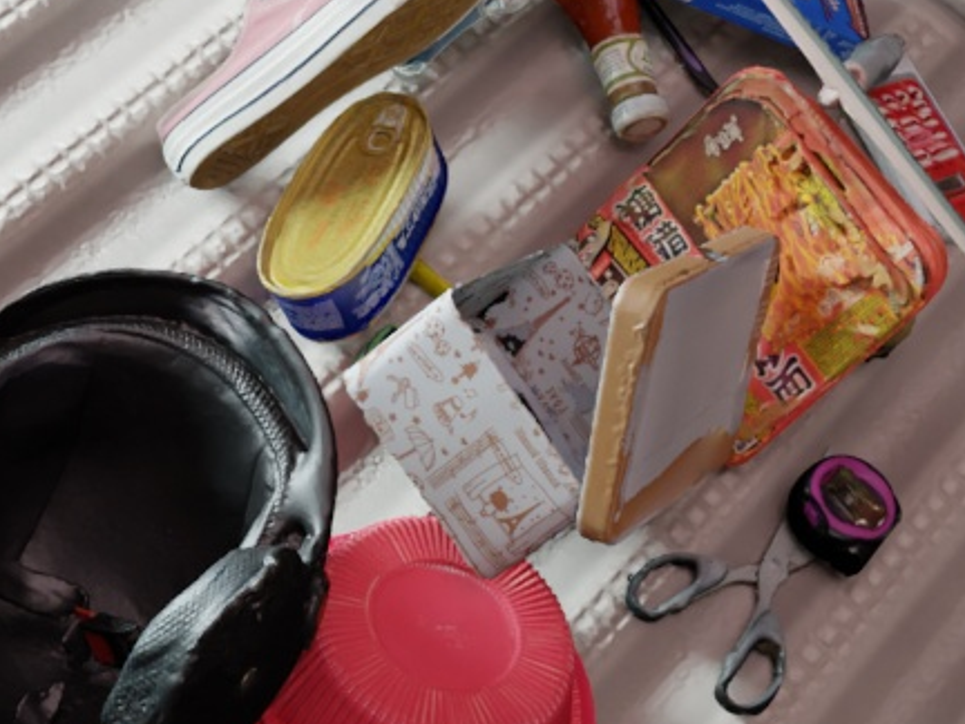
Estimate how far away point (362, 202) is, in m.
1.13
